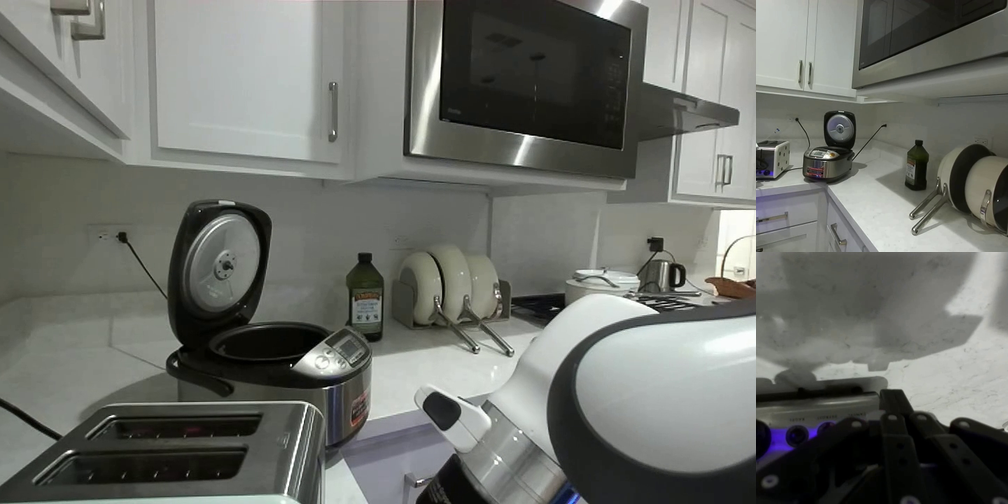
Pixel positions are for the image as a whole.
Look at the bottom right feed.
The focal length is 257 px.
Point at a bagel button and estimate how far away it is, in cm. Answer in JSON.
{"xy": [797, 435], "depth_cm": 18.6}
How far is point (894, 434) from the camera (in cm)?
10.8
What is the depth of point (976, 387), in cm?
27.1
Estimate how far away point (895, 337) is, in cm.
18.2
